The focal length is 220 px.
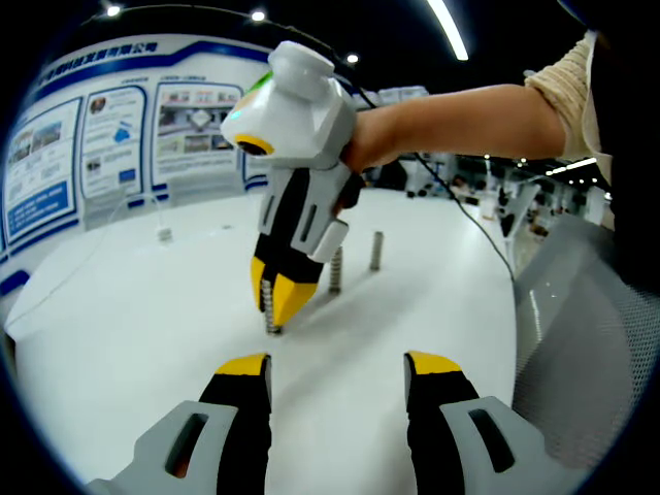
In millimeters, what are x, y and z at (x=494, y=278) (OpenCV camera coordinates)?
(285, 46, 309)

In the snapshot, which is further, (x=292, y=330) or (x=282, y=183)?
(x=292, y=330)

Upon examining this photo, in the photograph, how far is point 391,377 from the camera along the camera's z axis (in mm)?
147

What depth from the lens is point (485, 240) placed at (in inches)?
20.86

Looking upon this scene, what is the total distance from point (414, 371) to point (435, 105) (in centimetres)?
18.7

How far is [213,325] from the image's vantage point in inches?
7.37

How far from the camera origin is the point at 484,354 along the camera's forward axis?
6.27 inches

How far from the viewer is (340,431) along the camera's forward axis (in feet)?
0.342

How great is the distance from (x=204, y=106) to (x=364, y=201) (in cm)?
186.4

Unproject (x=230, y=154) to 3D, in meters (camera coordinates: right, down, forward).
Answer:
(-1.040, -0.999, 1.874)

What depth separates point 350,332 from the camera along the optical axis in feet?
0.649

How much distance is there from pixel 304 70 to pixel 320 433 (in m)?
0.210

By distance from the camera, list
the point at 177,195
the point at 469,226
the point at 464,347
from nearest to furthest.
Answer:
the point at 464,347 → the point at 469,226 → the point at 177,195

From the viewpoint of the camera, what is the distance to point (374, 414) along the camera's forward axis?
117 mm

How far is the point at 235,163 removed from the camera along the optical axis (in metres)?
1.955

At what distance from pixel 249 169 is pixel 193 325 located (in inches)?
89.14

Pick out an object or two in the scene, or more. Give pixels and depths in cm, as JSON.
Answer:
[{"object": "spring", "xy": [270, 317], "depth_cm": 17.9}]
